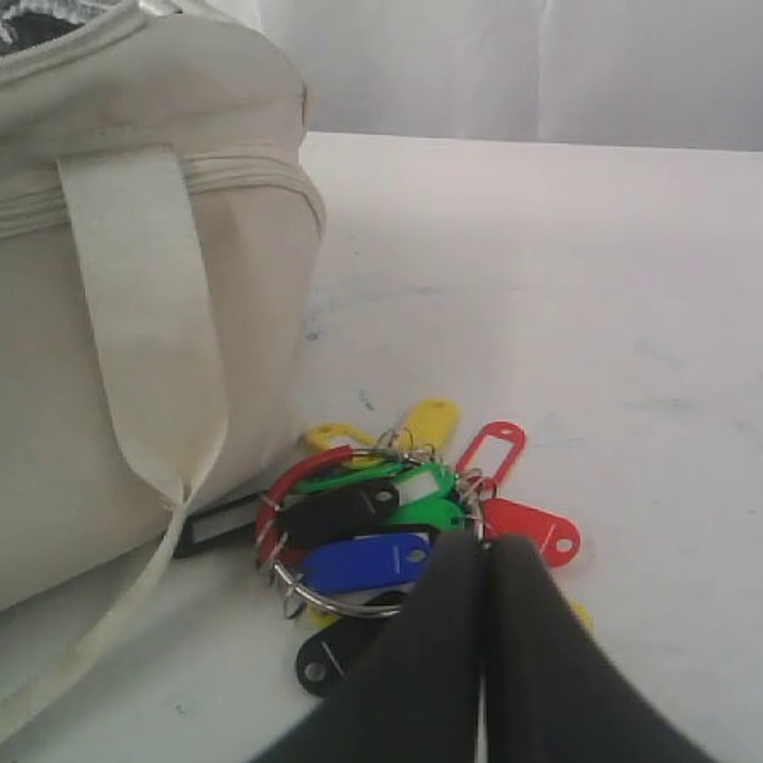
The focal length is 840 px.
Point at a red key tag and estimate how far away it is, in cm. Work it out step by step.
Position in the image: (553, 533)
Edge pixels: (482, 504), (578, 552)
Apparent size = sqrt((578 - 482)^2 + (552 - 504)^2) = 107 px
Actual size ≈ 4.6 cm
Depth = focal length * actual size / apparent size = 840 * 4.6 / 107 = 36.1 cm
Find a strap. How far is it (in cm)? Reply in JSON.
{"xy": [144, 280], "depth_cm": 29.8}
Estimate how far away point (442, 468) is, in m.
0.365
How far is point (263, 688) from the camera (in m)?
0.297
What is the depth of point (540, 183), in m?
0.668
